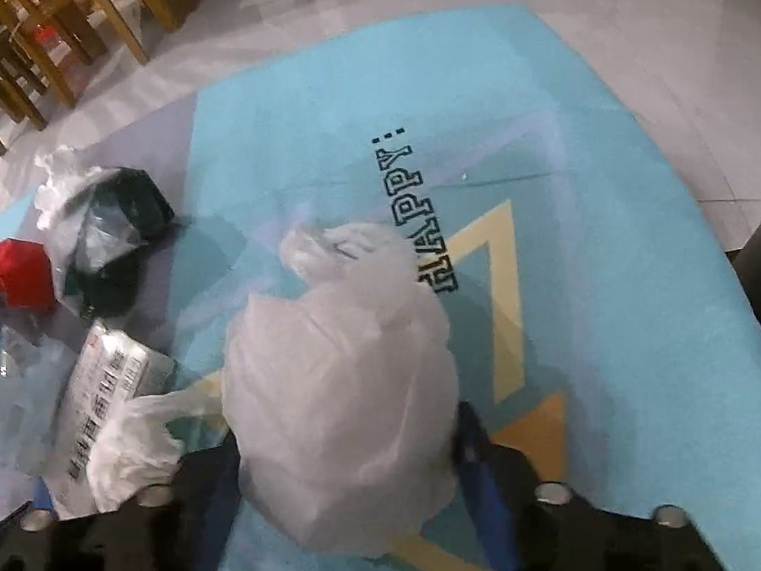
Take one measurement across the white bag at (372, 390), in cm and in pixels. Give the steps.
Physical size ≈ 5.9 cm
Endpoints: (222, 390), (457, 390)
Apparent size = 457 - 222 = 235 px
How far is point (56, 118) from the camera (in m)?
1.157
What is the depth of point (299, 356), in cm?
9.5
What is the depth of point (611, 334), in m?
0.133
